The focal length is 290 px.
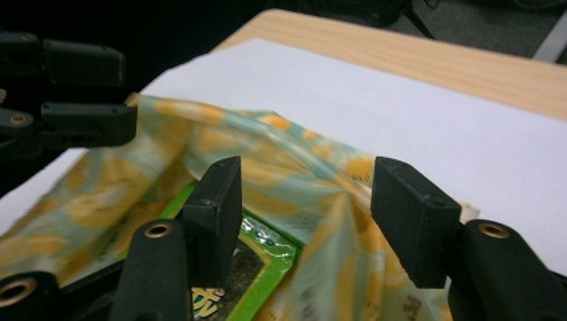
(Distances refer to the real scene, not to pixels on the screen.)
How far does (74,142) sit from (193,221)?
0.350 feet

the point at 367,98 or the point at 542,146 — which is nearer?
the point at 542,146

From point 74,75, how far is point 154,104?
5.0 centimetres

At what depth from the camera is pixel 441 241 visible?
0.072 meters

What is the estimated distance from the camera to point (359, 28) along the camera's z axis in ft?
1.231

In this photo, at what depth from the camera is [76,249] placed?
7.68 inches

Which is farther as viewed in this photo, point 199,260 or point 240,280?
point 240,280

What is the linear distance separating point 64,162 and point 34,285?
0.324m

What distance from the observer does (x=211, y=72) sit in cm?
35.5

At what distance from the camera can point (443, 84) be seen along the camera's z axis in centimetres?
28.1

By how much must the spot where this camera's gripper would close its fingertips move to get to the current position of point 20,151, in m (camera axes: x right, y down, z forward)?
(-0.122, -0.010, 0.013)

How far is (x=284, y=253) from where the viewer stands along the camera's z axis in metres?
0.181

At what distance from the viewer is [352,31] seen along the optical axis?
0.375m

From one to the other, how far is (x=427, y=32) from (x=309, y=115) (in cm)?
133.6

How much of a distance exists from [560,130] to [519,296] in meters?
0.234

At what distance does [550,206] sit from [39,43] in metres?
0.317

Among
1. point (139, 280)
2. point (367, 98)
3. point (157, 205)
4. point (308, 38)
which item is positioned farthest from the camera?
point (308, 38)

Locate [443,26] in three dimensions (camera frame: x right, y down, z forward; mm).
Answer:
(738, -618, 1329)

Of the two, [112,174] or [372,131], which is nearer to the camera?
[112,174]

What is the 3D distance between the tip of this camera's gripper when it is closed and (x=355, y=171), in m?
0.113

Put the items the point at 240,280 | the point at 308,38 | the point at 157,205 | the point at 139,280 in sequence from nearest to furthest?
the point at 139,280
the point at 240,280
the point at 157,205
the point at 308,38

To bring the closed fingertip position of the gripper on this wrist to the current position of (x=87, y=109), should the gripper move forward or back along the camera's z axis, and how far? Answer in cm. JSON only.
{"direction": "forward", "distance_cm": 2.4}

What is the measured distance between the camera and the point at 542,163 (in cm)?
19.9

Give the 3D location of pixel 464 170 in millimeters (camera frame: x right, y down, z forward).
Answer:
(131, 7, 208)

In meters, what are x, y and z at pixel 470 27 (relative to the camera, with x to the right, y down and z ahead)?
(0.831, -0.590, 1.281)

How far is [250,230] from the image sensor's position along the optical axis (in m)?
0.193

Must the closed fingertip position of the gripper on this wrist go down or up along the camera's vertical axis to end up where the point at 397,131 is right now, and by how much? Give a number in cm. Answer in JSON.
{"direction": "up", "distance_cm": 3.0}
